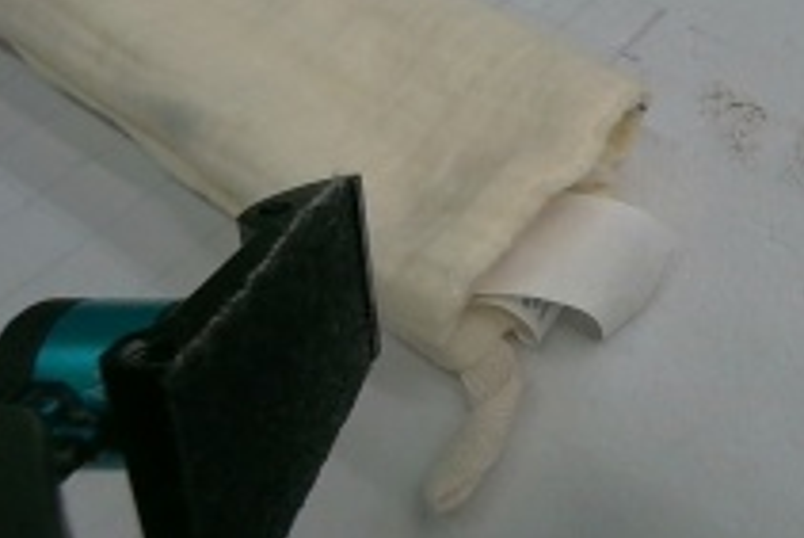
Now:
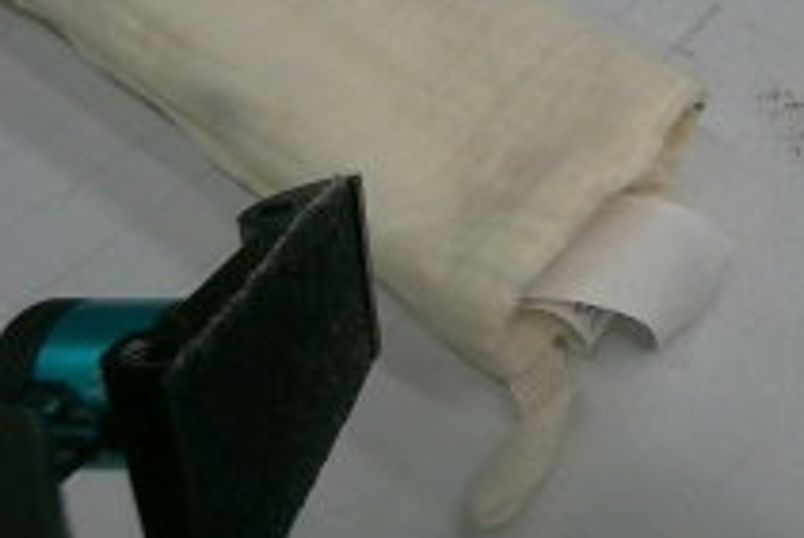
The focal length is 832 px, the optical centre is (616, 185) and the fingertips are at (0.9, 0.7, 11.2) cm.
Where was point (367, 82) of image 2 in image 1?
[320, 92]
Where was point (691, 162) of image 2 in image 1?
[636, 161]
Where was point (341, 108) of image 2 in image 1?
[295, 118]
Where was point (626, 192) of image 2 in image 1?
[571, 191]
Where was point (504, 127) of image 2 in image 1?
[453, 133]
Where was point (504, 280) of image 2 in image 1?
[454, 277]
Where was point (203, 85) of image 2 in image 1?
[160, 99]
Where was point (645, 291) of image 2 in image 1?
[591, 285]
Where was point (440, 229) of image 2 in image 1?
[392, 230]
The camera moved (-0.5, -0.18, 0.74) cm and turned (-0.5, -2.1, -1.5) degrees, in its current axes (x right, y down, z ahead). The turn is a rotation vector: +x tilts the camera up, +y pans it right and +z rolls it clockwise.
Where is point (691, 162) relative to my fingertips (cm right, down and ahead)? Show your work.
In image 1: (636, 161)
Lens distortion: small
Corrected for the turn = (636, 161) rotated by (0.5, 2.1, 1.5) degrees = (667, 155)
Disparity in x = 667 - 691 = -24 px
Pixels from centre = 667 - 616 = 51 px
Depth = (focal length · move right - pixels from centre · move ahead) / disparity = (832 · (-0.5) - 51 · 0.74) / (-24) = (-416 - 37.74) / (-24) = -453.74 / (-24) = 18.9 cm
Right of the camera = (x - centre x) · depth / focal length = (691 - 616) · 18.9 / 832 = 1.7 cm
Down from the camera = (y - centre y) · depth / focal length = (162 - 185) · 18.9 / 832 = -0.5 cm
Offset = (right, down, depth) - fingertips = (1.7, -0.5, 18.9) - (0.9, 0.7, 11.2) = (0.8, -1.2, 7.7) cm
Would the fingertips close on that exact spot? no
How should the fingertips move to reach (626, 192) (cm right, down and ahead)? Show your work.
In image 1: (571, 191)
Lens distortion: small
Corrected for the turn = (571, 191) rotated by (0.5, 2.1, 1.5) degrees = (601, 183)
Disparity in x = 601 - 626 = -25 px
Pixels from centre = 601 - 616 = -15 px
Depth = (focal length · move right - pixels from centre · move ahead) / disparity = (832 · (-0.5) - (-15) · 0.74) / (-25) = (-416 - (-11.1)) / (-25) = -404.9 / (-25) = 16.2 cm
Right of the camera = (x - centre x) · depth / focal length = (626 - 616) · 16.2 / 832 = 0.2 cm
Down from the camera = (y - centre y) · depth / focal length = (192 - 185) · 16.2 / 832 = 0.1 cm
Offset = (right, down, depth) - fingertips = (0.2, 0.1, 16.2) - (0.9, 0.7, 11.2) = (-0.7, -0.6, 5.0) cm
Would the fingertips close on that exact spot? no
